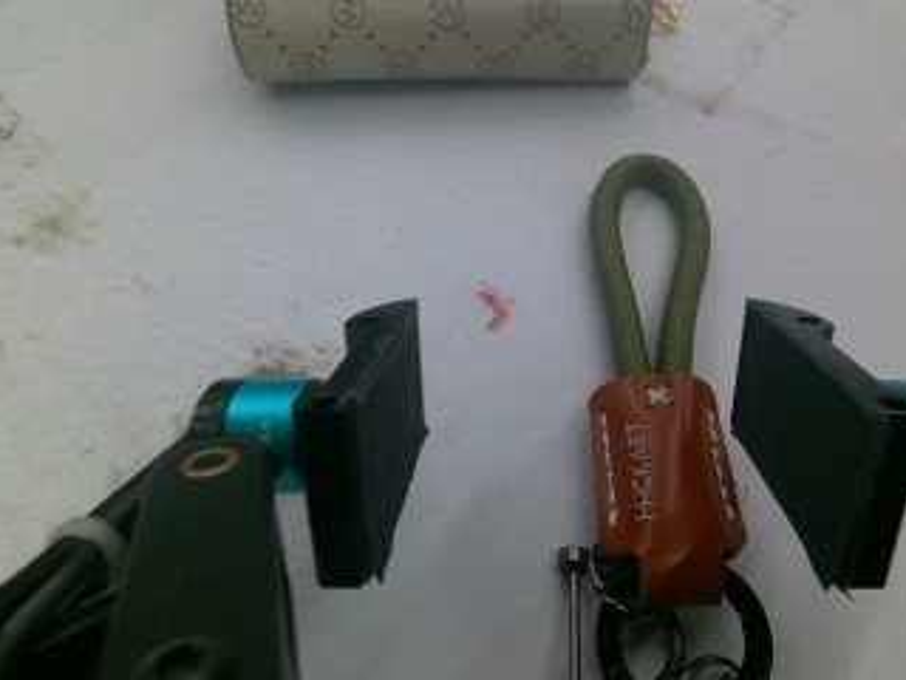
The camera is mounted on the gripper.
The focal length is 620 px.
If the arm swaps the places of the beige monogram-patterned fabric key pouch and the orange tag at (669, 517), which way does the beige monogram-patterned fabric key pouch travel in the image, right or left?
Right.
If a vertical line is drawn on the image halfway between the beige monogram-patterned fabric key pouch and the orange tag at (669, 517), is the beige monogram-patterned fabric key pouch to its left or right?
Left.
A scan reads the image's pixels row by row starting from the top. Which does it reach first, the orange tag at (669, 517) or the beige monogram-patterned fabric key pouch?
The beige monogram-patterned fabric key pouch.
